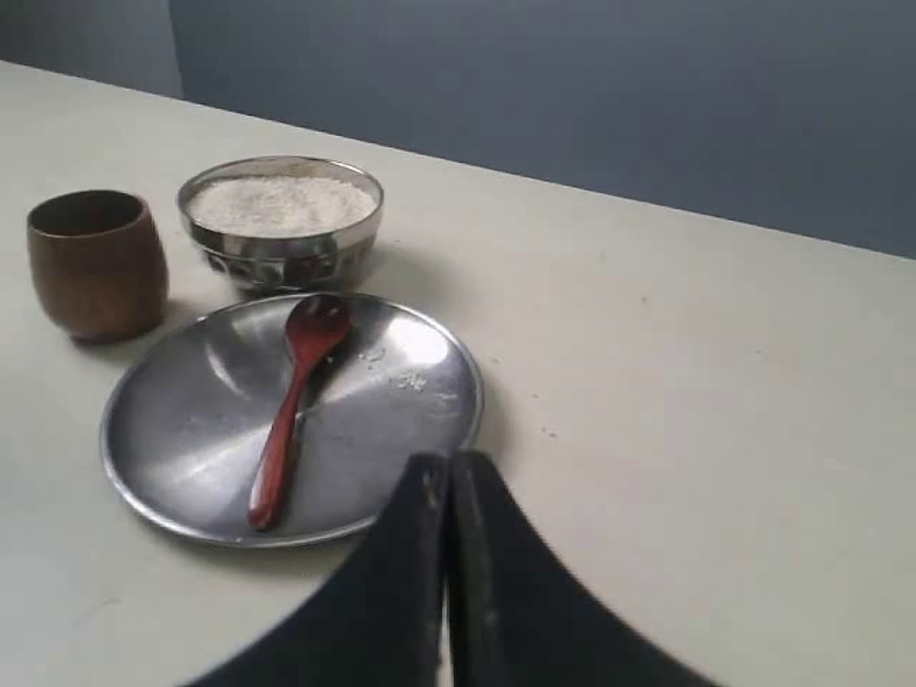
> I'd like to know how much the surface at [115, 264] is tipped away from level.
roughly 90 degrees
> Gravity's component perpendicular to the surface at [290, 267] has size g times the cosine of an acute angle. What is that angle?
roughly 75 degrees
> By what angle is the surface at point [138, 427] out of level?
roughly 23 degrees
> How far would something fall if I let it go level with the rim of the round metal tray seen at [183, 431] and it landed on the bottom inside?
roughly 0.6 inches
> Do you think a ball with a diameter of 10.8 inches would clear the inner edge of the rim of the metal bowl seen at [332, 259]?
no
